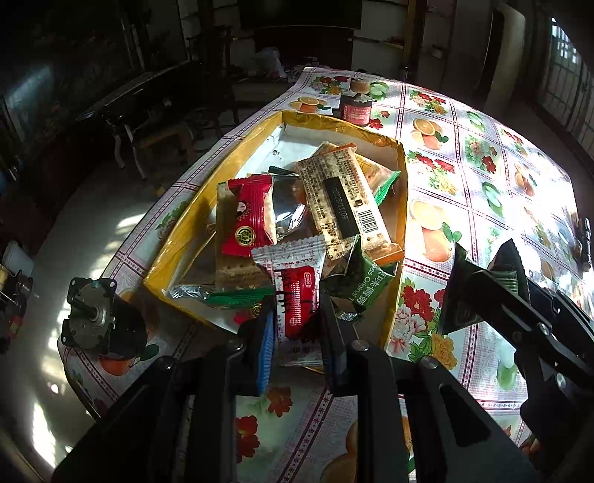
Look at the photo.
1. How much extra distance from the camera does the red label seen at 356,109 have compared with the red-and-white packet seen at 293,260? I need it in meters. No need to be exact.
0.21
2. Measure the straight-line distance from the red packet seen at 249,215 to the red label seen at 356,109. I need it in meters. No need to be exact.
0.30
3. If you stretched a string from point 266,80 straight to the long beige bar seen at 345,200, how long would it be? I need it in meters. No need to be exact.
2.23
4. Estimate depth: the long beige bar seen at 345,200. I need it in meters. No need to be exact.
0.19
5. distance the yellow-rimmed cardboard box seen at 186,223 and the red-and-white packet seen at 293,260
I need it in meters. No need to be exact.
0.12
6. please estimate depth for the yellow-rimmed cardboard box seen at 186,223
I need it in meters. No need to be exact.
0.19
